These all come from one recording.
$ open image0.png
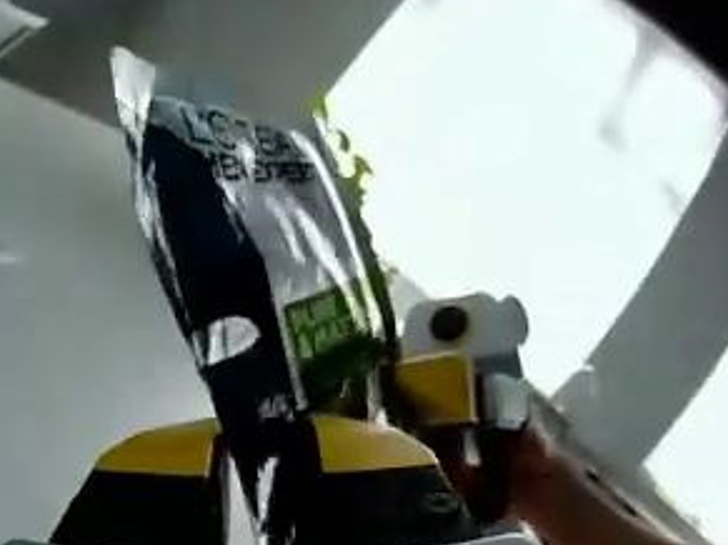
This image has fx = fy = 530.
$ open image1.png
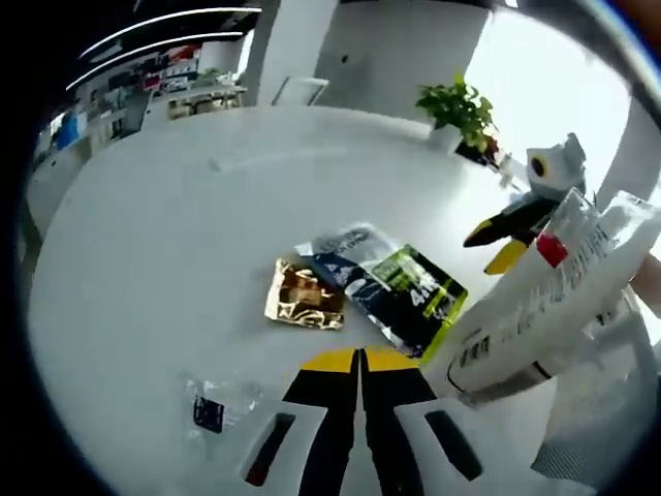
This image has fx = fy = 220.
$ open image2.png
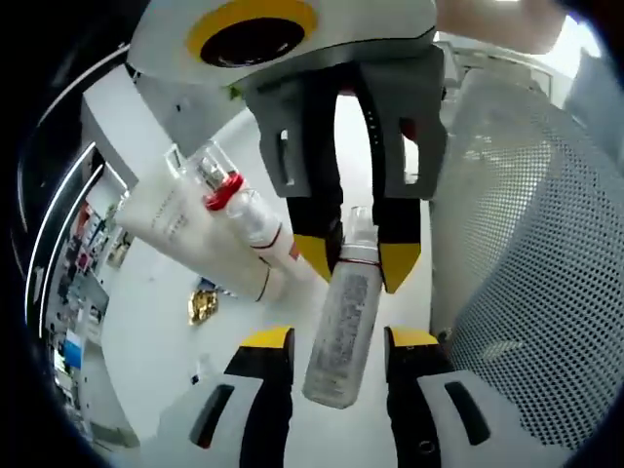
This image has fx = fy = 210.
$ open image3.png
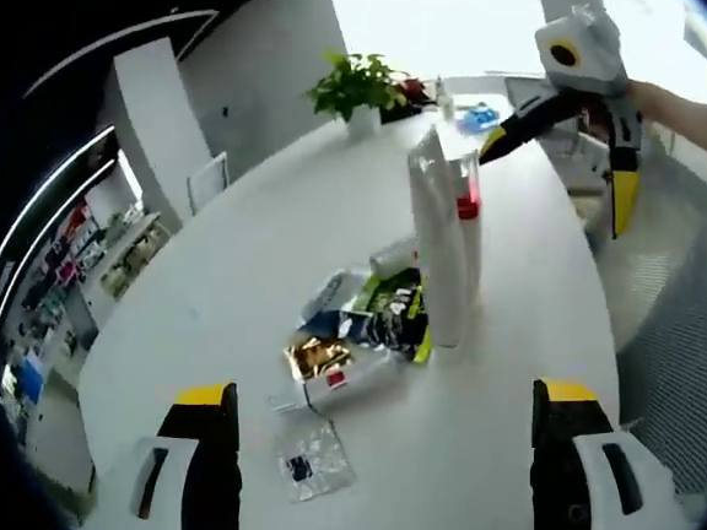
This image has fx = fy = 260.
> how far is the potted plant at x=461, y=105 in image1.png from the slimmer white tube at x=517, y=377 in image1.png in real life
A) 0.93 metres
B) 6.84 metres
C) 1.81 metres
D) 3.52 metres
A
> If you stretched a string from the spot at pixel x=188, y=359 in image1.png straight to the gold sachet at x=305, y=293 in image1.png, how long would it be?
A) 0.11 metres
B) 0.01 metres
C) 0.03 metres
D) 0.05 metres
A
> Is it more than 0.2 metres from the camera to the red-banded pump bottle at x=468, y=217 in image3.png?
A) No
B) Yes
A
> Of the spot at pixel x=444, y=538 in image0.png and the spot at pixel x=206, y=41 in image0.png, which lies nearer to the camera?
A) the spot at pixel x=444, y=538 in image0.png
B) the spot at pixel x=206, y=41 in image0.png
A
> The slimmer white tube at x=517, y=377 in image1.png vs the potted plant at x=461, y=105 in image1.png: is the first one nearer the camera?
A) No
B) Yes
B
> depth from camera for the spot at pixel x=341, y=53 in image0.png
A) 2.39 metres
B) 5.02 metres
A
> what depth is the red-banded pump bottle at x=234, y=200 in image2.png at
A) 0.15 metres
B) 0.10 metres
A
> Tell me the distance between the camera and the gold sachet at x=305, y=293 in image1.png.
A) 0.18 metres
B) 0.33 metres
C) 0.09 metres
A
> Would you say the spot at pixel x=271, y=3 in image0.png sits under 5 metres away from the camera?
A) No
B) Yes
B
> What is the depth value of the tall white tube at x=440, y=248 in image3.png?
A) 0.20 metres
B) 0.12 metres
B
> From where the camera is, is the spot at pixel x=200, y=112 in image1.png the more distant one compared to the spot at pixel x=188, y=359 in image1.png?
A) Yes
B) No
A
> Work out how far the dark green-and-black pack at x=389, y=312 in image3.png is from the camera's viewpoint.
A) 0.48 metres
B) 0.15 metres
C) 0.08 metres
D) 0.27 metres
D
